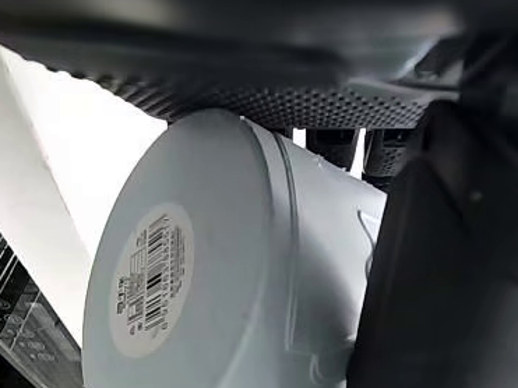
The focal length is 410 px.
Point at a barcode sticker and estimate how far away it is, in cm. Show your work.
Pixel: (154, 270)
Endpoints: (133, 356), (171, 203)
Span in pixels = √((171 − 133)² + (356 − 203)²) = 158 px
Real span ≈ 3.2 cm
Distance from the camera = focal length × real span ÷ span in pixels = 410 × 3.2 ÷ 158 = 8.3 cm
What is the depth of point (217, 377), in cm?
6.6
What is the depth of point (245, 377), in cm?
6.7
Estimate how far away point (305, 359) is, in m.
0.073
